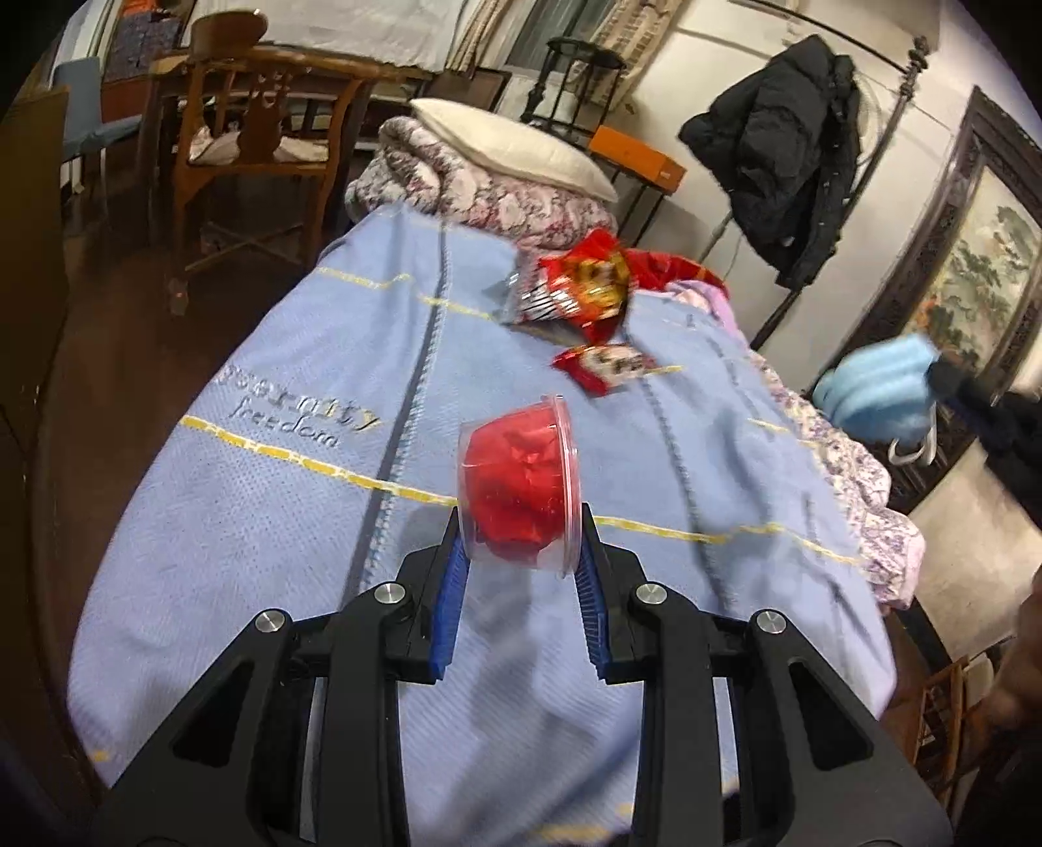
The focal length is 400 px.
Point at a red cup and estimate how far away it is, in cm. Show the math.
Location: (519, 460)
Endpoints: (518, 409), (520, 564)
Size in the image = sqrt((520 - 518)^2 + (564 - 409)^2) = 155 px
Actual size ≈ 4.3 cm
Depth = focal length * actual size / size in the image = 400 * 4.3 / 155 = 11.1 cm
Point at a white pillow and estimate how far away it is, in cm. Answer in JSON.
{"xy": [490, 139], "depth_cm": 86.9}
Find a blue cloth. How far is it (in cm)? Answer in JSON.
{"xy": [519, 748], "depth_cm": 9.8}
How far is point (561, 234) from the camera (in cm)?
112.2
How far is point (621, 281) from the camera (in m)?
0.28
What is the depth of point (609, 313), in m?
0.29
